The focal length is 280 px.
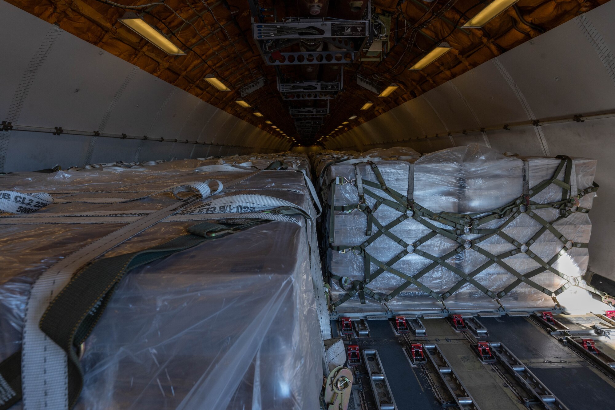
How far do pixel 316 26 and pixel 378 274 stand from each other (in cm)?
401

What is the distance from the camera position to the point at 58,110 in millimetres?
5758

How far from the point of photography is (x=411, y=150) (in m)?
6.78

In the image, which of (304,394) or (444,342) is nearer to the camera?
(304,394)

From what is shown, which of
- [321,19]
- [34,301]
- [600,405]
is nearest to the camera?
[34,301]

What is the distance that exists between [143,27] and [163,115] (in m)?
4.91

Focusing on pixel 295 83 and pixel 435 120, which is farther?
pixel 435 120

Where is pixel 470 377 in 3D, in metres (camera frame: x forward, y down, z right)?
(2.97, 1.81, 1.71)

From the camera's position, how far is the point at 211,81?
896 cm

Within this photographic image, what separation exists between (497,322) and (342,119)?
18.2 meters

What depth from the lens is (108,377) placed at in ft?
2.58

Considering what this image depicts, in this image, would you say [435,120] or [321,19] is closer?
[321,19]

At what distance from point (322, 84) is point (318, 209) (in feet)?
18.9

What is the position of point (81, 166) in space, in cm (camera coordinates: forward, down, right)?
(708, -97, -565)

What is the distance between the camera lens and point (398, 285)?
12.3 ft

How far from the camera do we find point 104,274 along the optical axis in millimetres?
718

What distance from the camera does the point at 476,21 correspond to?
484 cm

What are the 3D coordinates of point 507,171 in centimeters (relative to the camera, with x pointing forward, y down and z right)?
(353, -41, 249)

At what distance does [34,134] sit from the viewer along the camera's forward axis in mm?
5543

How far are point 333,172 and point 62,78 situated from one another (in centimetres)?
560

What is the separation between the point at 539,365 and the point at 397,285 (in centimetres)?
168

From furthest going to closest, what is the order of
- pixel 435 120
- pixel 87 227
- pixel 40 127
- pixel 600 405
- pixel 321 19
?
pixel 435 120 → pixel 40 127 → pixel 321 19 → pixel 600 405 → pixel 87 227

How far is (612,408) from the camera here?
266cm
